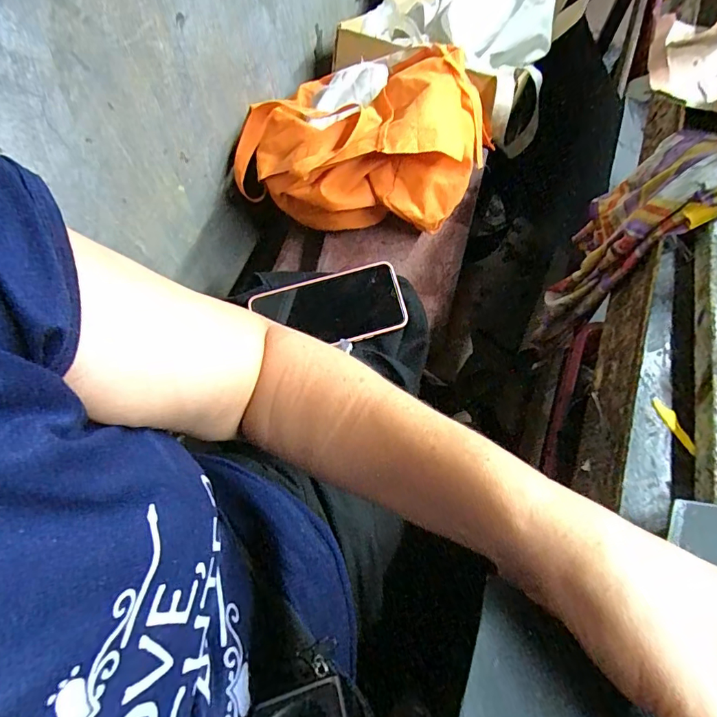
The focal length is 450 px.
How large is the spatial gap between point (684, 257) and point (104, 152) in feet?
1.670

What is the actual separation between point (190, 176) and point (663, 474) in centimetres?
55.7

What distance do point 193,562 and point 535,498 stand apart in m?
0.154

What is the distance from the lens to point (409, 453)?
8.66 inches

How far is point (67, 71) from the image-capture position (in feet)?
1.220

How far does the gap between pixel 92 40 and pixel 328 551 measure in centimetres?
47.1

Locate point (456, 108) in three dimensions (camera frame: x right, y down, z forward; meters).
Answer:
(0.105, -0.268, 0.488)

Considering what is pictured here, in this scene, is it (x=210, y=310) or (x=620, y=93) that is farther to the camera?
(x=620, y=93)

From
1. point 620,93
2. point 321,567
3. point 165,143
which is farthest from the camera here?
point 620,93

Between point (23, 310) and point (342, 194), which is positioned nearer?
point (23, 310)

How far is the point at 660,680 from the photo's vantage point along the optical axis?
0.142 meters

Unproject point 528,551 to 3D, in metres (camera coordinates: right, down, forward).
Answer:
(0.064, 0.073, 0.172)

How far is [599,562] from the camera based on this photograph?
6.18 inches

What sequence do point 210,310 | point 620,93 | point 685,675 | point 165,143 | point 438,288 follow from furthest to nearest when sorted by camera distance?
point 620,93
point 438,288
point 165,143
point 210,310
point 685,675

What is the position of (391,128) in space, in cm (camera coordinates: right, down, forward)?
(3.5, -24.0, 47.5)

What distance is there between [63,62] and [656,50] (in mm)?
524

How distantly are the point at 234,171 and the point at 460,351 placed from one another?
0.376 metres

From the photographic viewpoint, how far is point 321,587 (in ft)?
1.142

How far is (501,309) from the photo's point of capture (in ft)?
4.241

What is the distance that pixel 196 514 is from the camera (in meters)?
0.224

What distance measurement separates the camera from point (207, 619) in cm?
22.1

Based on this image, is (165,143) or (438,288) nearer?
(165,143)

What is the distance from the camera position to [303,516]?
1.288ft
